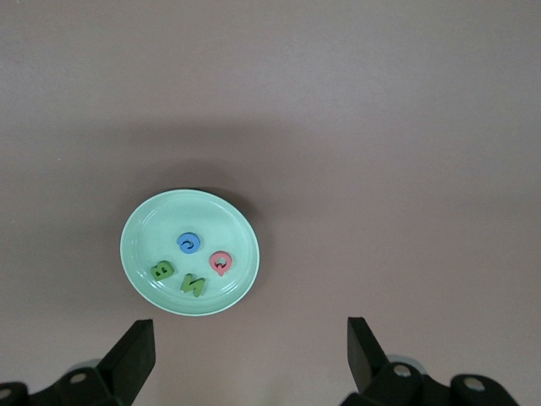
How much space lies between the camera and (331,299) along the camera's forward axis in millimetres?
517

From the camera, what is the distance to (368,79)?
421 millimetres

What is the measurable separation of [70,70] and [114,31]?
77 mm

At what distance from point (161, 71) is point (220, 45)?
8.2 cm

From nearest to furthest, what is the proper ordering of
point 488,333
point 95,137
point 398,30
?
point 398,30 → point 95,137 → point 488,333

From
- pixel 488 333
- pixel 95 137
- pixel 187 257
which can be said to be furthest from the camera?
pixel 488 333

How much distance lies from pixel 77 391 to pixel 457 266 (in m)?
0.533

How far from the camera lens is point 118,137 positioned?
44.1 centimetres

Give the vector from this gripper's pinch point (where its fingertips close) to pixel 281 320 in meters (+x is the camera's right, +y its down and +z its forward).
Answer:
(0.025, 0.127, 0.363)

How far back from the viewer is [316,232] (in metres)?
0.483

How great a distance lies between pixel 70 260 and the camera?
0.493 m

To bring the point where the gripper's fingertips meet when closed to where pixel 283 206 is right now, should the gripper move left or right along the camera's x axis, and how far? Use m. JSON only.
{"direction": "right", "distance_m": 0.027}

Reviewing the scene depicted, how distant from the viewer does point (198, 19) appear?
399 mm

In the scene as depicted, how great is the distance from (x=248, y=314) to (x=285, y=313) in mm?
58

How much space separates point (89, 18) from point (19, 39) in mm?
92

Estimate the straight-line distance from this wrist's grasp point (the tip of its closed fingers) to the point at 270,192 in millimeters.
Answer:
311

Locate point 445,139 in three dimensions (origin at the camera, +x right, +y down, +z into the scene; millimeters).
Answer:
(237, -88, 445)

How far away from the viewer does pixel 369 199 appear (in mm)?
468

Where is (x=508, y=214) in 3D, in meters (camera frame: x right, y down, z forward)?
(0.348, 0.015, 0.477)

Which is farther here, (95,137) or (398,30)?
(95,137)

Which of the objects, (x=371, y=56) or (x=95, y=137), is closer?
(x=371, y=56)

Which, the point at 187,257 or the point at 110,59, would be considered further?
the point at 187,257

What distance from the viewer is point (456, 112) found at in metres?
0.435

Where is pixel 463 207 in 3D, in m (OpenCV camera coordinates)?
(0.279, 0.005, 0.473)

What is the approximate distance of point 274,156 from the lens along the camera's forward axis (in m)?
0.450

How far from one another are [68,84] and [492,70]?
55.0 cm

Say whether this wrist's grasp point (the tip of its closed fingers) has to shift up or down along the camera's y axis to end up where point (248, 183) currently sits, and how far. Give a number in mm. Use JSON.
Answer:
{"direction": "up", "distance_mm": 90}
